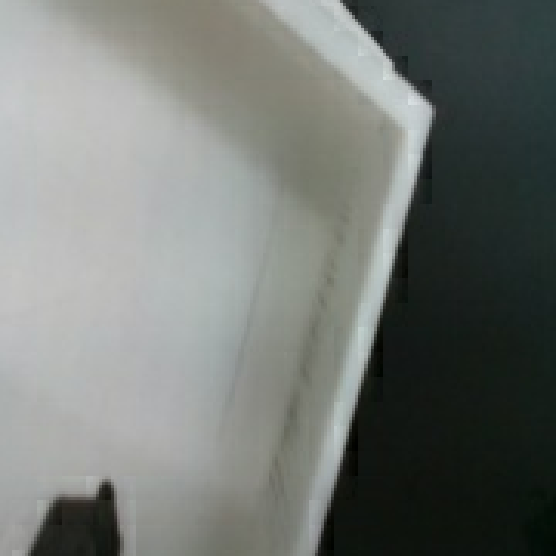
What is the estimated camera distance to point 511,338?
19.6cm

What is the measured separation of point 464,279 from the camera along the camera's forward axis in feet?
0.618

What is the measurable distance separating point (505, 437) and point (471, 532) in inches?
1.06

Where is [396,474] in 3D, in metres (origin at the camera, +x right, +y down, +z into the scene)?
(0.048, 0.044, 0.196)

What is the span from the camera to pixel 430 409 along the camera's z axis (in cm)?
19.4

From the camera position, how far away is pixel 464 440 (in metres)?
0.199

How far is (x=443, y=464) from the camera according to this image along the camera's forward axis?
0.652 feet

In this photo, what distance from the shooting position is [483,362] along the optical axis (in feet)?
0.640

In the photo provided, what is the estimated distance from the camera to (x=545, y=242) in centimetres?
19.1

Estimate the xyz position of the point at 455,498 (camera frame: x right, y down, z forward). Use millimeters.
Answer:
(74, 52, 202)

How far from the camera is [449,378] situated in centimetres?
19.4

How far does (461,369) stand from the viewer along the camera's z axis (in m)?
0.194

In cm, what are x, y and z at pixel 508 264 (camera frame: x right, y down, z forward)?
(9.1, -0.3, 19.1)
